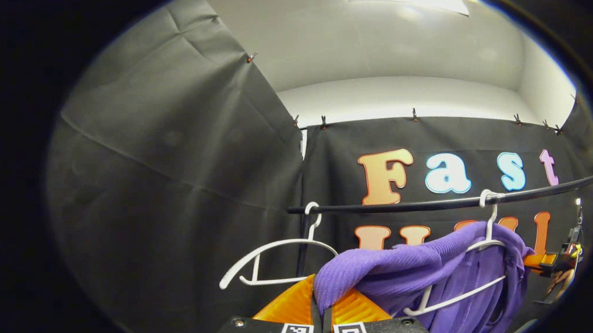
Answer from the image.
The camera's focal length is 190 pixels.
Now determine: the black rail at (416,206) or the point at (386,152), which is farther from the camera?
The point at (386,152).
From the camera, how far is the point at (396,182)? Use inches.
28.9 in.
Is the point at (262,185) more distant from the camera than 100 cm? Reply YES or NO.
NO.
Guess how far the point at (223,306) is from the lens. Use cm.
34.5 cm.
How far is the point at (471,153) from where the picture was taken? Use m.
0.610 m.
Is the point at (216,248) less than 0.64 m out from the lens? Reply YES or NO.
YES.
